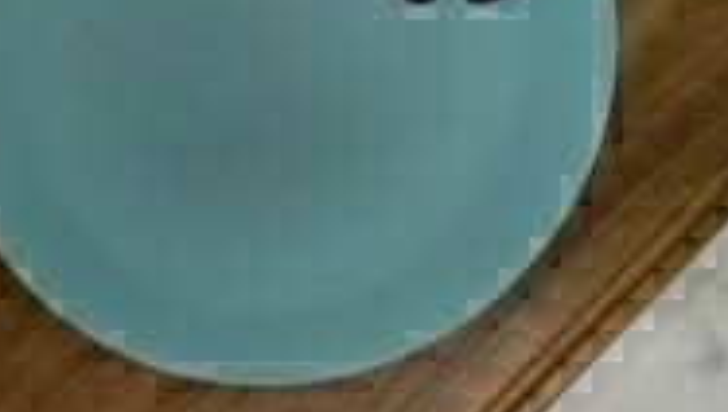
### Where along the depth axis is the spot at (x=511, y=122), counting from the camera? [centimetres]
45.7 centimetres.

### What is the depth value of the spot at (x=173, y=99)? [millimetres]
463 millimetres.

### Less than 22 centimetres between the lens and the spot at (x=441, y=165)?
No.

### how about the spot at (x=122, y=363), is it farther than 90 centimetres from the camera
No.

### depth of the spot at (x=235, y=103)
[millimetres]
464 millimetres.

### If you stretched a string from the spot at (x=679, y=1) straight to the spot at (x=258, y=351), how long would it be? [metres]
0.206 metres.

